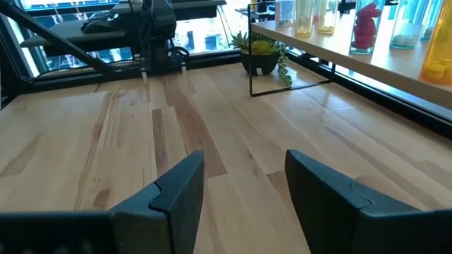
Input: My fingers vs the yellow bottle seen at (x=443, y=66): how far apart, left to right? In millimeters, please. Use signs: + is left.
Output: -137
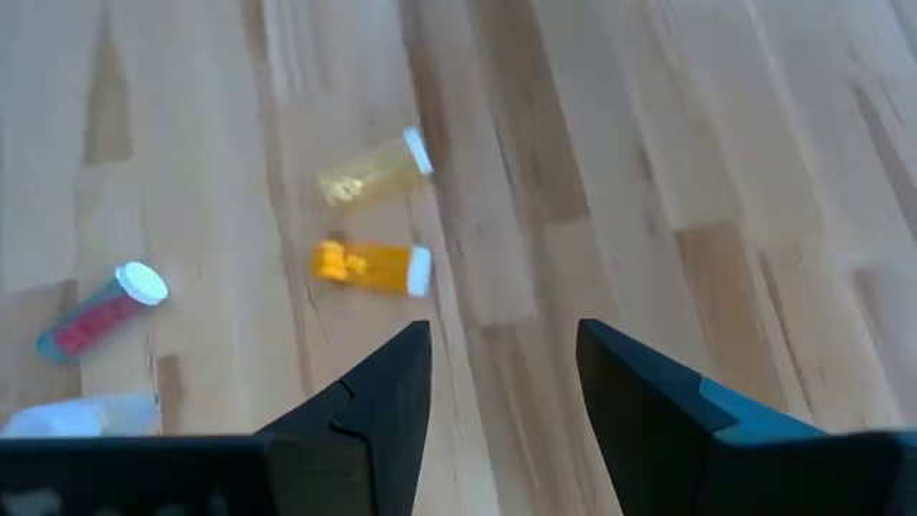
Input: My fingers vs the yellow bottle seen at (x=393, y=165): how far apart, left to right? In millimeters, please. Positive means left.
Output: 57
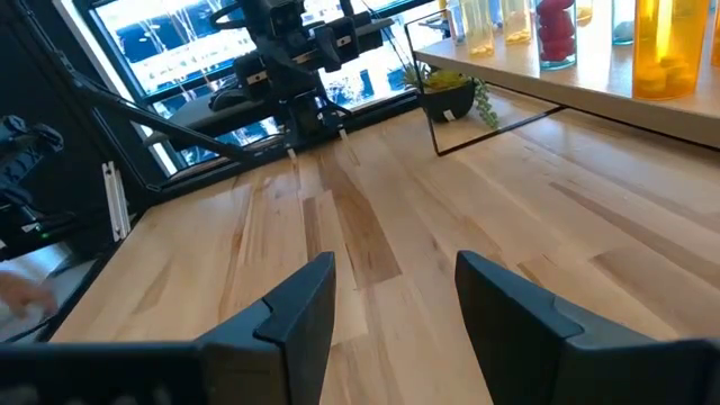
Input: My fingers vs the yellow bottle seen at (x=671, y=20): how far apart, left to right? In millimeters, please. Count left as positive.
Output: -110
